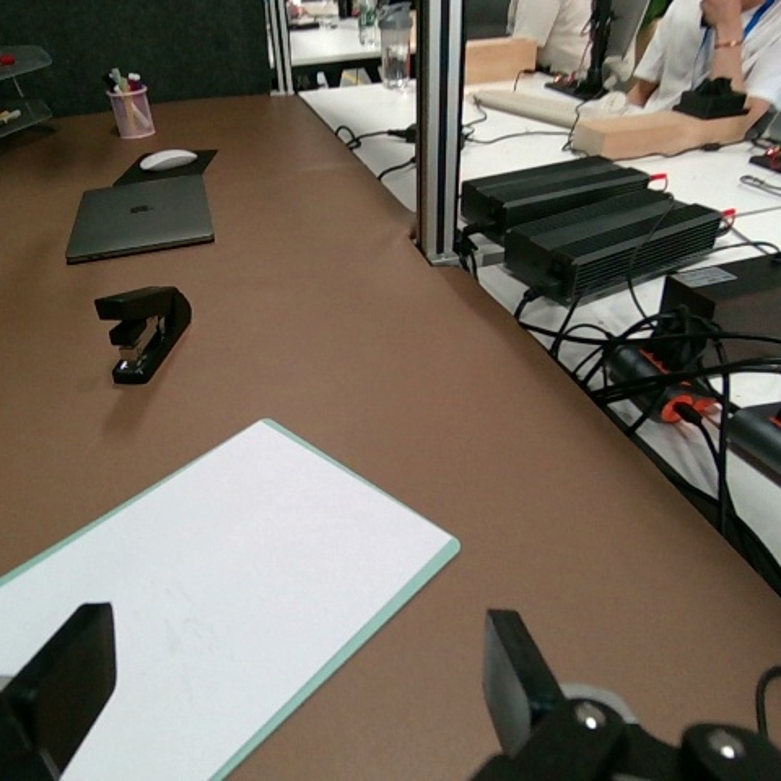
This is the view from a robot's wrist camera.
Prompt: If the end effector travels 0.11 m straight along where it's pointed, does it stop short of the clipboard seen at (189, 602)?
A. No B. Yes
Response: B

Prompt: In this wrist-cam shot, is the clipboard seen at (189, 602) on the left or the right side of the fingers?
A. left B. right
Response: A

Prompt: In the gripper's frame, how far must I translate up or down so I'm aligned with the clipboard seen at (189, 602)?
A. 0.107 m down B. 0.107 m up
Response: A

